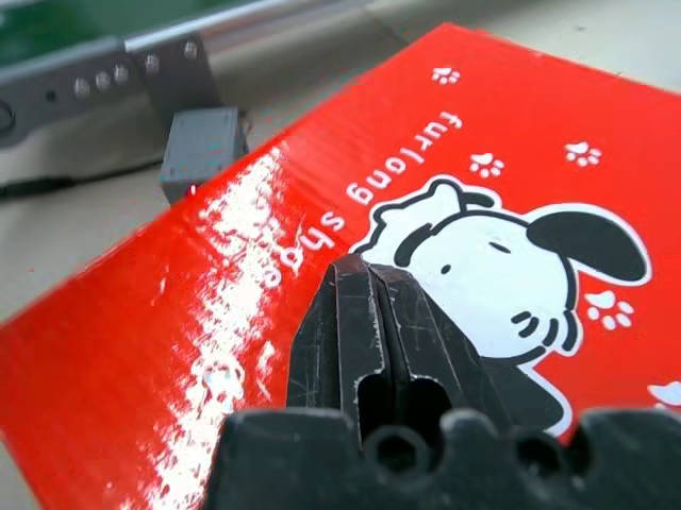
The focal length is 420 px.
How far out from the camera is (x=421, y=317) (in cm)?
7.6

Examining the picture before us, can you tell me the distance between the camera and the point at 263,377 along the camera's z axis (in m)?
0.096

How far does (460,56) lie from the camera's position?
0.545ft

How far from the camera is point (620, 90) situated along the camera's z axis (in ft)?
0.475

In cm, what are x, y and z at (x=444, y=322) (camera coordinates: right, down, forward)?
(2.0, 1.2, 7.6)

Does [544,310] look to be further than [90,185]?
No

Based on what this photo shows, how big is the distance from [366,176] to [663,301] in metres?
0.084

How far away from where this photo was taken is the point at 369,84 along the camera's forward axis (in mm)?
158

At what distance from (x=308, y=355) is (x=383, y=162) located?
3.34 inches

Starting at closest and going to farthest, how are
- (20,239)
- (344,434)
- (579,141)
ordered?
(344,434) < (579,141) < (20,239)

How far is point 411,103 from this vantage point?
15.1cm

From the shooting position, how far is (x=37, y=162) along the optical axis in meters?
0.271

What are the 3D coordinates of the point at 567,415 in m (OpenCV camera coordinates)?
(0.047, 0.033, 0.086)

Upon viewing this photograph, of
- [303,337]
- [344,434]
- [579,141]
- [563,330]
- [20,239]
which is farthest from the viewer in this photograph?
[20,239]

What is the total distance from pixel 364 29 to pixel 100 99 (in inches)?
9.04

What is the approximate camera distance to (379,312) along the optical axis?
0.246 feet

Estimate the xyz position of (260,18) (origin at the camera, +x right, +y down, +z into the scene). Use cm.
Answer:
(-4.6, -14.4, 25.3)

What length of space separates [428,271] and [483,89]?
8.3 cm

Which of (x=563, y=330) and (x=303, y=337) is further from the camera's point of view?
(x=563, y=330)

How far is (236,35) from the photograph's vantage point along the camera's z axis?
0.252 metres

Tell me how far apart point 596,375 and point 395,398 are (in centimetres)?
5.4

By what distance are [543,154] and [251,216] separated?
0.303 feet
